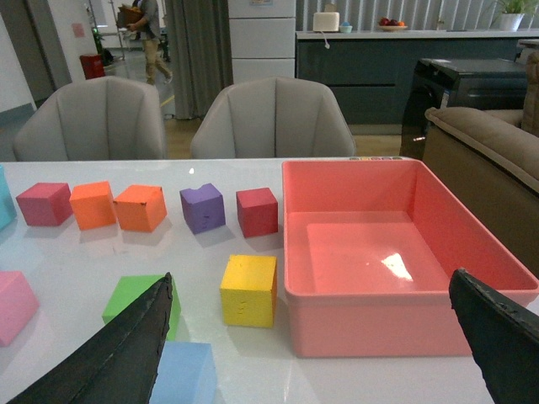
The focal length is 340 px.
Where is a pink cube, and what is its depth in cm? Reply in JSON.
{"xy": [44, 204], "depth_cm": 58.9}
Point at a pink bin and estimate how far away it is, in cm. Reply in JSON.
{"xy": [379, 236], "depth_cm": 56.5}
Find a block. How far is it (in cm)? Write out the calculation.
Location: (249, 278)
Edge pixels: (247, 325), (249, 255)
Apparent size = √((249 - 247)² + (325 - 255)²) = 70 px
Physical size ≈ 8.4 cm
Depth = focal length · physical size / apparent size = 340 · 8.4 / 70 = 40.8 cm
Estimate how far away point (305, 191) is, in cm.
61.5
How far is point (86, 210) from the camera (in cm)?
58.3
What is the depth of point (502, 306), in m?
0.080
